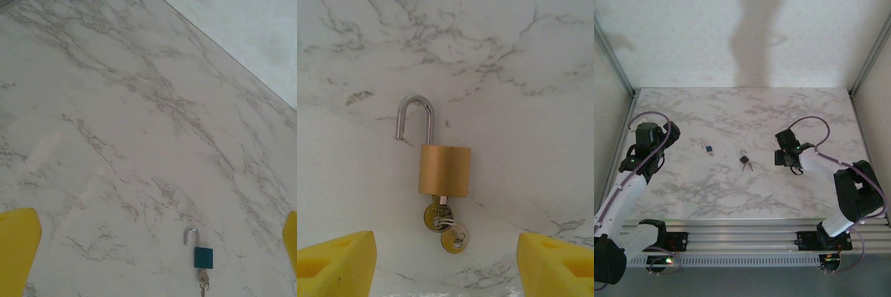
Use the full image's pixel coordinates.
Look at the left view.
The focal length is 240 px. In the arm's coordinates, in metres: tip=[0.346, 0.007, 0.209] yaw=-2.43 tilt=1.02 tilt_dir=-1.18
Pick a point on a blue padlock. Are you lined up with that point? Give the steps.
Blue padlock: pixel (203, 257)
Spot straight below the gripper: (77, 242)
Gap right in the picture ≈ 0.155 m
Gap up in the picture ≈ -0.012 m
Picture right, in the arm's axes = (cos(yaw), sin(yaw)) = (cos(-2.43), sin(-2.43)) = (-0.757, -0.653)
Picture up, in the arm's axes = (-sin(yaw), cos(yaw)) = (0.653, -0.757)
Move = gap right · picture right + gap up · picture up = 0.155 · (-0.757, -0.653) + (-0.012) · (0.653, -0.757) = (-0.125, -0.092) m
Target = tip + move = (0.346, 0.007) + (-0.125, -0.092) = (0.221, -0.085) m
Distance to move = √((-0.125)² + (-0.092)²) = 0.155 m
Lined up (within 0.02 m)? 0.155 ≥ 0.02, so no
